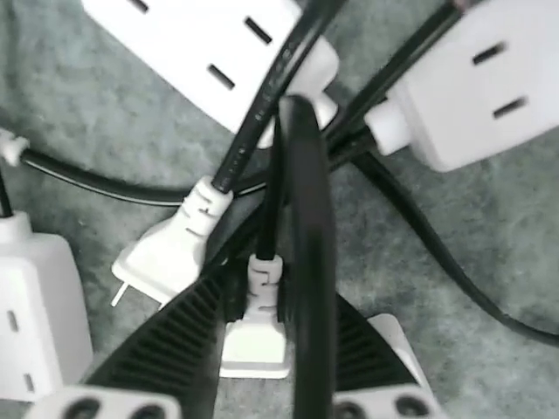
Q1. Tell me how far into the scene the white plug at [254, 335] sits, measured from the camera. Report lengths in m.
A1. 0.116 m.

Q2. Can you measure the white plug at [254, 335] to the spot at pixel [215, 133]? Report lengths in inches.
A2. 2.3 in.

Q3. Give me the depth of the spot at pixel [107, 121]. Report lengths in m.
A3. 0.108 m.

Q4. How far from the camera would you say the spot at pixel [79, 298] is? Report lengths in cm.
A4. 12.5 cm.

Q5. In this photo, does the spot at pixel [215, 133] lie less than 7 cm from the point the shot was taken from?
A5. No.

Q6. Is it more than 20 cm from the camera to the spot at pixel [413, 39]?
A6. No.

